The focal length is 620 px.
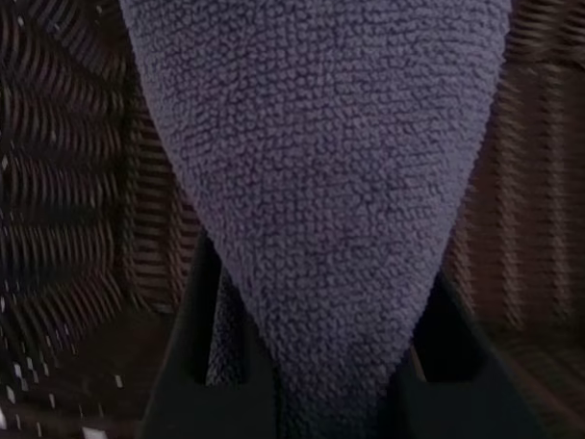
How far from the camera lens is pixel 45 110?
22.3 cm

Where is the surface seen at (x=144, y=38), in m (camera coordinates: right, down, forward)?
(-0.021, -0.026, 0.088)

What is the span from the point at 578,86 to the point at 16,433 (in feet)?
0.914

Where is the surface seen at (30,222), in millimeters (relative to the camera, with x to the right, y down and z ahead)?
(-93, 1, 213)

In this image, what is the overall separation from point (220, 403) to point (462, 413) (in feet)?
0.107

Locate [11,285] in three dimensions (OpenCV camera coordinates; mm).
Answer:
(-94, 22, 200)

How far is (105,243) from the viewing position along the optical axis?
0.265 m

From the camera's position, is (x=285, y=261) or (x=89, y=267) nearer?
(x=285, y=261)

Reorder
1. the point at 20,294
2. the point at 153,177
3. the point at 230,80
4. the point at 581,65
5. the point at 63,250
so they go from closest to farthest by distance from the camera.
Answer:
the point at 230,80
the point at 20,294
the point at 63,250
the point at 153,177
the point at 581,65

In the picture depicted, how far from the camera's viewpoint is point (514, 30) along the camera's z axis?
0.281 m

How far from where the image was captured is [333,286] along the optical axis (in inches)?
3.53

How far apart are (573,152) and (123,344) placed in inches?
8.64

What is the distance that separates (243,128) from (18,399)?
13.8 centimetres

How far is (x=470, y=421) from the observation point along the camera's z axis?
0.274 feet

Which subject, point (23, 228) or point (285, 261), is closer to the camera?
point (285, 261)

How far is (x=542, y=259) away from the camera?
11.38 inches

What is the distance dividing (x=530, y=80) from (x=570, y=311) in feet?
0.356

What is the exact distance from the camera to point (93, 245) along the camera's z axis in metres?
0.257

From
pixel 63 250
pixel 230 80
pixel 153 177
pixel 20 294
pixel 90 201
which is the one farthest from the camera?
pixel 153 177

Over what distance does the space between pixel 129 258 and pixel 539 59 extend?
0.211 m

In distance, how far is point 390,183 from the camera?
3.45 inches

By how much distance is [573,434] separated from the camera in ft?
0.675
